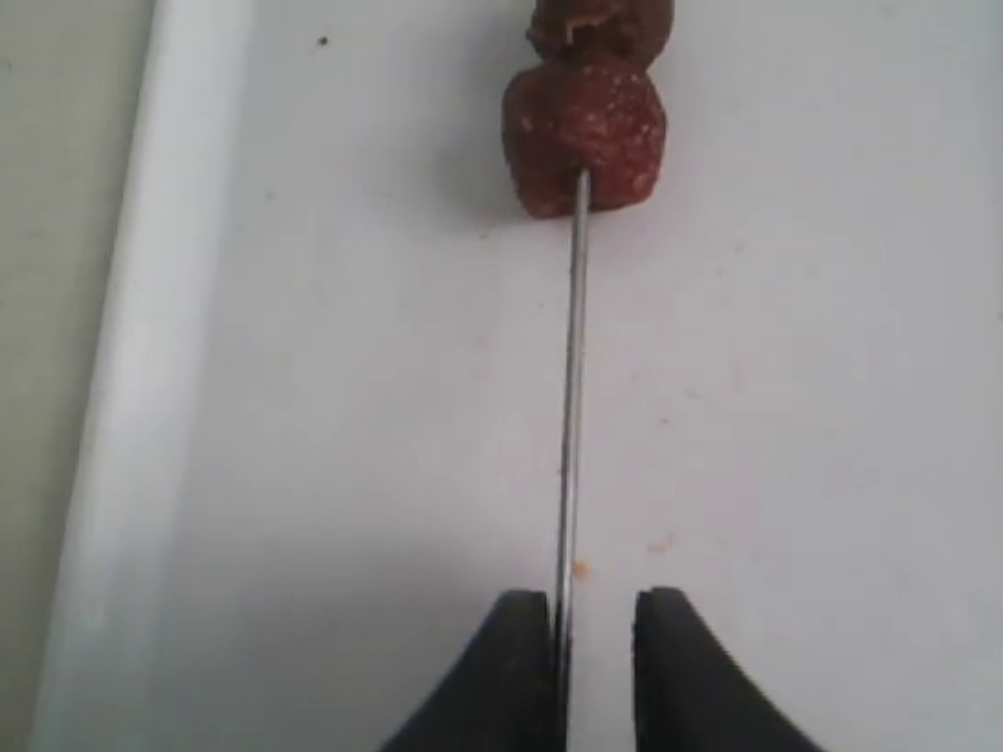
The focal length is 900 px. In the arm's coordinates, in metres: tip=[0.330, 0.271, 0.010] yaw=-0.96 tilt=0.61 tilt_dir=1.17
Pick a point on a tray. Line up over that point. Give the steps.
Tray: pixel (877, 426)
Where the gripper would land: (642, 642)
Error right in the picture ≈ 0.036 m
Error up in the picture ≈ 0.034 m
Picture right, in the arm's axes = (cos(yaw), sin(yaw)) = (cos(-0.96), sin(-0.96)) = (0.574, -0.819)
Picture up, in the arm's axes = (-sin(yaw), cos(yaw)) = (0.819, 0.574)
Move = error right * picture right + error up * picture up = 0.036 * (0.574, -0.819) + 0.034 * (0.819, 0.574) = (0.049, -0.010) m
Target = tip + move = (0.330, 0.271) + (0.049, -0.010) = (0.379, 0.261) m
Length of the move = sqrt(0.049^2 + (-0.010)^2) = 0.050 m
Already lined up (within 0.02 m)? 0.050 >= 0.02, so no
